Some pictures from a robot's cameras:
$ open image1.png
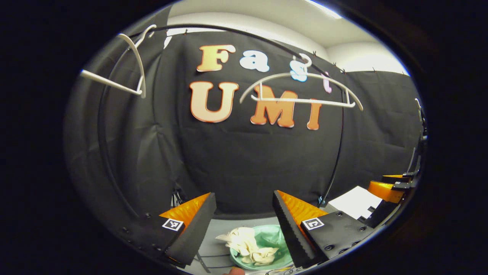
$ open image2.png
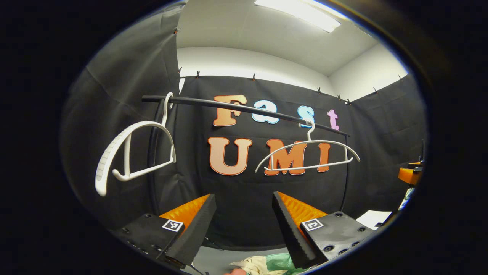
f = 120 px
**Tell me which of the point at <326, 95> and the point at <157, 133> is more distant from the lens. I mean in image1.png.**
the point at <326, 95>

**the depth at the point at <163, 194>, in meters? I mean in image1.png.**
0.626 m

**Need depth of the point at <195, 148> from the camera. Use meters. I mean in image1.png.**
0.758 m

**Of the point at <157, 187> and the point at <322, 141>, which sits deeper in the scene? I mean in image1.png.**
the point at <322, 141>

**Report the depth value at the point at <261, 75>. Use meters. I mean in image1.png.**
0.736 m

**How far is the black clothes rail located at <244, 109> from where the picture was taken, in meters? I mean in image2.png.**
0.316 m

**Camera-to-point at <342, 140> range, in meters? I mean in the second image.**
0.857 m

